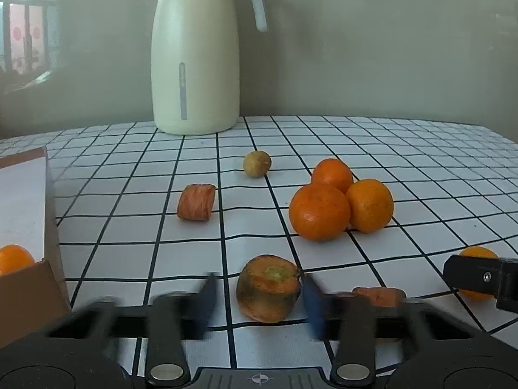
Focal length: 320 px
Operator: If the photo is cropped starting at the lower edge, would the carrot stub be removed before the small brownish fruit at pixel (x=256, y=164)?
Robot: Yes.
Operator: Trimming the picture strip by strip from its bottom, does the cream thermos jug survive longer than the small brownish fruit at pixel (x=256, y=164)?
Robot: Yes.
